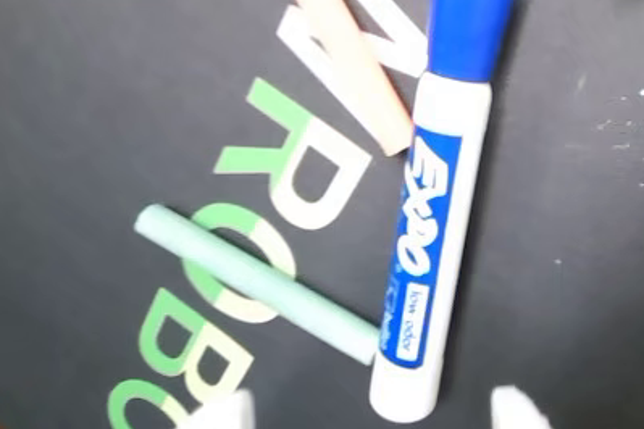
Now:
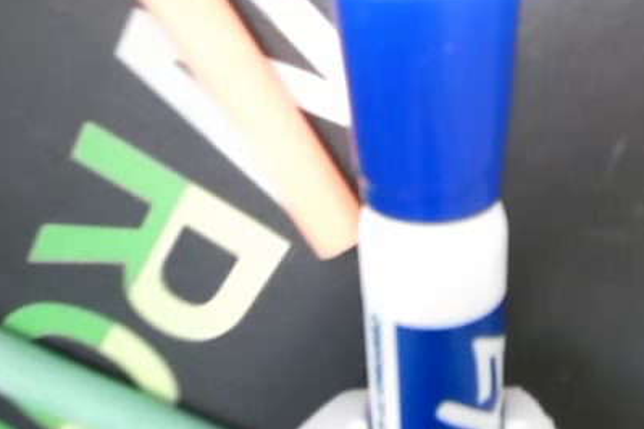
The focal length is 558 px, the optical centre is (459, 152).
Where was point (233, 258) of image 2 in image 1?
[336, 168]
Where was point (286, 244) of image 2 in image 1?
[369, 157]
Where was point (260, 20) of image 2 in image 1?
[359, 9]
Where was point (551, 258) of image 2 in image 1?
[542, 165]
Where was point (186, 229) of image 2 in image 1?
[309, 148]
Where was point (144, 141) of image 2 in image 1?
[288, 88]
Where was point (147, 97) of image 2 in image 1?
[292, 60]
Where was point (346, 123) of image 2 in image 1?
[407, 71]
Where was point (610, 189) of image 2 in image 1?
[578, 112]
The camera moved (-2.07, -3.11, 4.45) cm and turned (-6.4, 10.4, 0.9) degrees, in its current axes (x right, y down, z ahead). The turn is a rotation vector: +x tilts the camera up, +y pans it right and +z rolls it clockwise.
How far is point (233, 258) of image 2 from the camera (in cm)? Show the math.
Match in image 1: (336, 168)
Lens distortion: small
Without the rotation = (336, 168) rotated by (6.4, -10.4, -0.9) degrees = (223, 107)
Parallax in y = 107 − 258 = -151 px
Pixels from centre = 107 − 152 = -45 px
Depth = (focal length × move down − pixels from centre × move ahead) / parallax = (558 × (-3.11) − (-45) × 4.45) / (-151) = (-1735.38 − (-200.25)) / (-151) = -1535.13 / (-151) = 10.2 cm
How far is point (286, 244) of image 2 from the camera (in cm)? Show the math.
Match in image 1: (369, 157)
Lens distortion: small
Without the rotation = (369, 157) rotated by (6.4, -10.4, -0.9) degrees = (259, 95)
Parallax in y = 95 − 244 = -149 px
Pixels from centre = 95 − 152 = -57 px
Depth = (focal length × move down − pixels from centre × move ahead) / parallax = (558 × (-3.11) − (-57) × 4.45) / (-149) = (-1735.38 − (-253.65)) / (-149) = -1481.73 / (-149) = 9.9 cm
